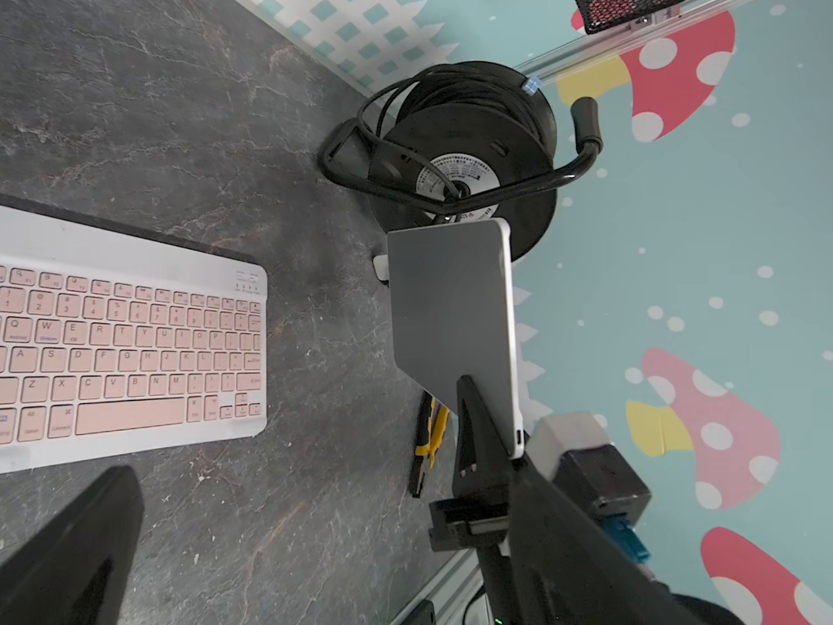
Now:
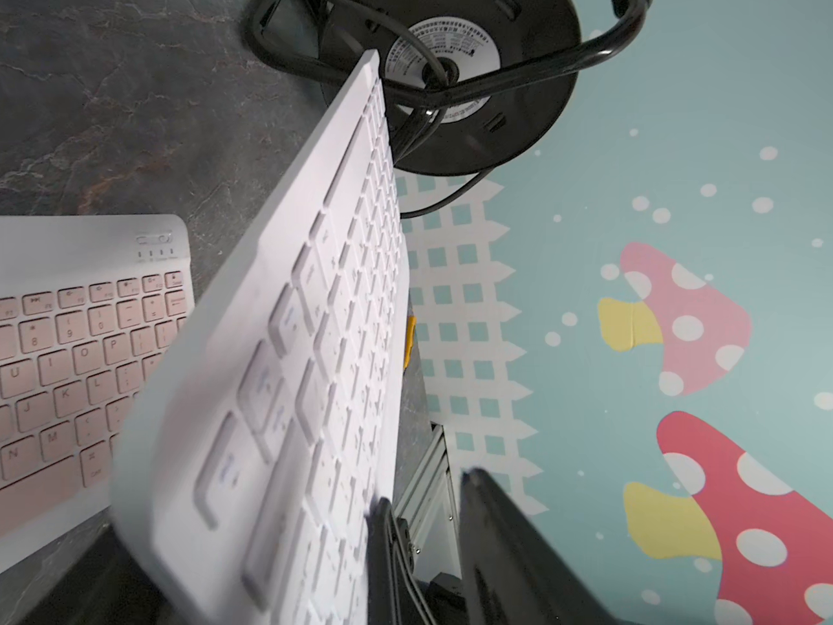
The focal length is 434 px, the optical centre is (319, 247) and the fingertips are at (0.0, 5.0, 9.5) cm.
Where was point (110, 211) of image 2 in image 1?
[225, 256]
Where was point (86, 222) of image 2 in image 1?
[211, 258]
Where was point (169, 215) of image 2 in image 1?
[258, 266]
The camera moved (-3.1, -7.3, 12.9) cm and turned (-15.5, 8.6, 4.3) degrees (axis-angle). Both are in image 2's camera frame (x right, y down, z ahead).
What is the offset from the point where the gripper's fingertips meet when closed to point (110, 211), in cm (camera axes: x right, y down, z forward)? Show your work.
Match in image 1: (225, 256)
Lens distortion: small
Without the rotation = (225, 256) rotated by (15.5, -8.6, -4.3) degrees = (146, 144)
Shift in y = 144 - 211 = -67 px
Pixels from centre = 144 - 247 = -103 px
Depth = (focal length · move down - pixels from centre · move ahead) / shift = (434 · (-7.3) - (-103) · 12.9) / (-67) = (-3168.2 - (-1328.7)) / (-67) = -1839.5 / (-67) = 27.5 cm
Right of the camera ≈ -13.3 cm
Down from the camera ≈ -2.1 cm
From the fingertips = (right, down, depth) - fingertips = (-13.3, -2.1, 27.5) - (0.0, 5.0, 9.5) = (-13.3, -7.1, 18.0) cm
Between the fingers? no
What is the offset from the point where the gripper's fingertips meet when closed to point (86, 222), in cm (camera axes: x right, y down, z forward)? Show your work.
Match in image 1: (211, 258)
Lens distortion: small
Without the rotation = (211, 258) rotated by (15.5, -8.6, -4.3) degrees = (131, 147)
Shift in y = 147 - 222 = -75 px
Pixels from centre = 147 - 247 = -100 px
Depth = (focal length · move down - pixels from centre · move ahead) / shift = (434 · (-7.3) - (-100) · 12.9) / (-75) = (-3168.2 - (-1290)) / (-75) = -1878.2 / (-75) = 25.0 cm
Right of the camera = (x - centre x) · depth / focal length = (86 - 319) · 25.0 / 434 = -13.4 cm
Down from the camera = (y - centre y) · depth / focal length = (222 - 247) · 25.0 / 434 = -1.4 cm
From the fingertips = (right, down, depth) - fingertips = (-13.4, -1.4, 25.0) - (0.0, 5.0, 9.5) = (-13.4, -6.4, 15.5) cm
Between the fingers? no
